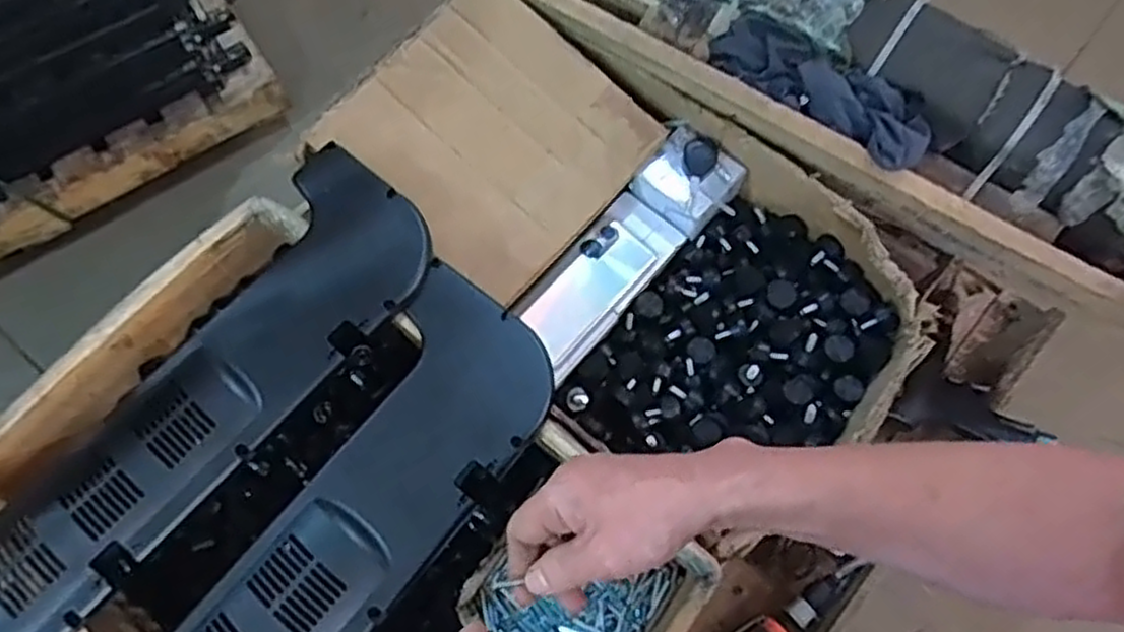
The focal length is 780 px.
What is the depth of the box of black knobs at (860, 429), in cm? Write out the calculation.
Edges: (790, 160), (563, 458)
Physical size ≈ 35.4 cm
Apparent size = √((790 - 563)² + (458 - 160)²) = 375 px
Depth = focal length · physical size / apparent size = 780 · 35.4 / 375 = 73.6 cm
